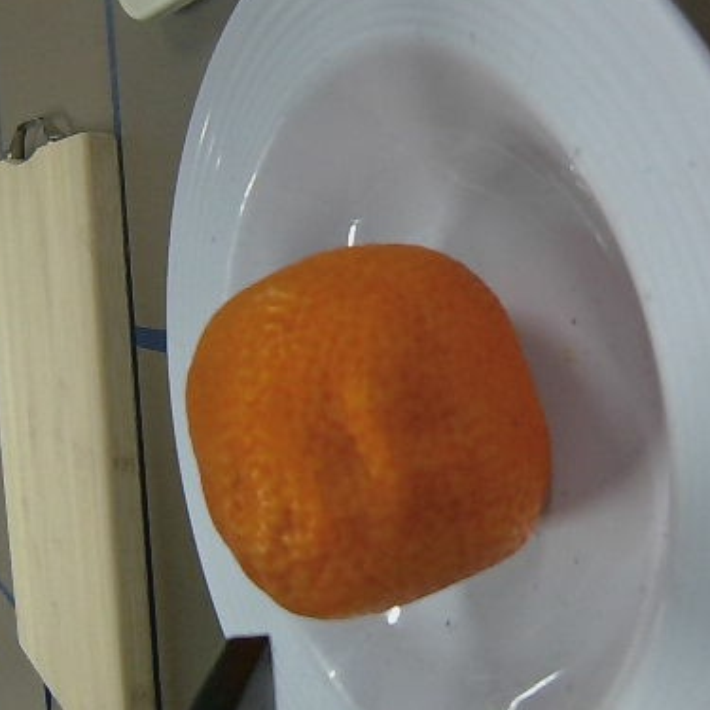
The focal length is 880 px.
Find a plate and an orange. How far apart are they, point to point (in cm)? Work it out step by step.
Plate: pixel (447, 71), depth ≈ 17.5 cm
Orange: pixel (368, 426), depth ≈ 14.8 cm
Offset across the image ≈ 6.9 cm
Depth offset = 17.5 − 14.8 = 2.7 cm
Total distance = √(offset across the image² + depth offset²) = √(6.9² + 2.7²) = 7.4 cm
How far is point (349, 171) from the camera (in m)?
0.218
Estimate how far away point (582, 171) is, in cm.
14.5
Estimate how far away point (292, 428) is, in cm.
14.8
